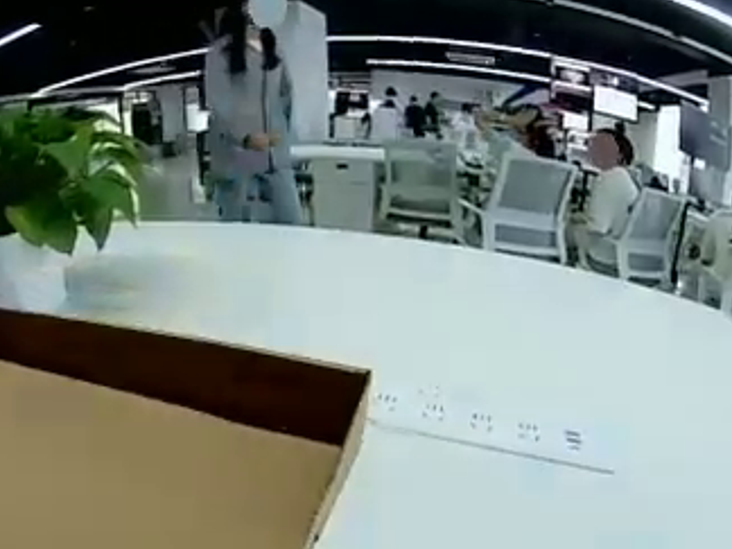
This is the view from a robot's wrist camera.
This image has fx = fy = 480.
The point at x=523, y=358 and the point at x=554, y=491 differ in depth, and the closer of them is the point at x=554, y=491.
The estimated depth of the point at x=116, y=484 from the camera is 168 mm.
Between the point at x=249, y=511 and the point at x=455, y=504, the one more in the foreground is the point at x=249, y=511.
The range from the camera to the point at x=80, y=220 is 537 mm.
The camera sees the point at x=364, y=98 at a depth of 6356 mm.
